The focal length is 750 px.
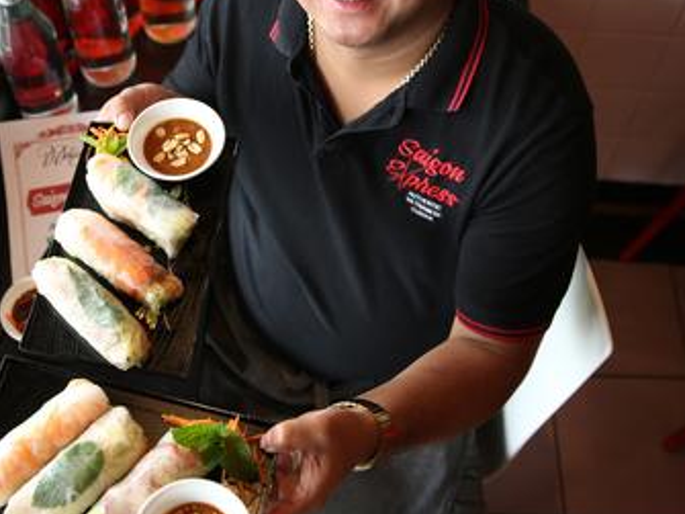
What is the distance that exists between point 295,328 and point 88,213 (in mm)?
399

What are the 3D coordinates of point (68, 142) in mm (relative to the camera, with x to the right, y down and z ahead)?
(-507, -211, 1326)

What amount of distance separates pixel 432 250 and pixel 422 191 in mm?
97

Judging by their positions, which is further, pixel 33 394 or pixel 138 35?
pixel 138 35

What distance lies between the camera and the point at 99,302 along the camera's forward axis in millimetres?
969

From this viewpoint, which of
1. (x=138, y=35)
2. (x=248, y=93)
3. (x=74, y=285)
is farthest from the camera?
(x=138, y=35)

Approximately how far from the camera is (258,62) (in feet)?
3.76

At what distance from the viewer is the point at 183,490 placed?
0.78 meters

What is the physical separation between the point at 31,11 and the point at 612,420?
176cm

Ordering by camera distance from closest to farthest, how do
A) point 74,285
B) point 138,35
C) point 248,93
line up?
point 74,285 < point 248,93 < point 138,35

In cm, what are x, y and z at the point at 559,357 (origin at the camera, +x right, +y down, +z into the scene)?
(32, 15, 119)

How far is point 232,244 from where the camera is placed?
4.36 ft

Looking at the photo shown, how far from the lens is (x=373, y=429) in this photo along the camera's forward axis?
38.0 inches

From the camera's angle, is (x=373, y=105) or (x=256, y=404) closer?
(x=373, y=105)

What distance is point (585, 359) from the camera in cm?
111

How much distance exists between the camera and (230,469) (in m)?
0.84

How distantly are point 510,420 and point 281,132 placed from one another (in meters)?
0.64

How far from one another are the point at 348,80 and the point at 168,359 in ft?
1.54

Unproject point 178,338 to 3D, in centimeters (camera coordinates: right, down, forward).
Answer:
(-23, 11, 102)

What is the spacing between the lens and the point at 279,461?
89 cm

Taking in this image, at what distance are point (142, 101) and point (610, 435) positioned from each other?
5.12 feet

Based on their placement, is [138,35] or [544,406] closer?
[544,406]

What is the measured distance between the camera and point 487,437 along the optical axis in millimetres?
1417
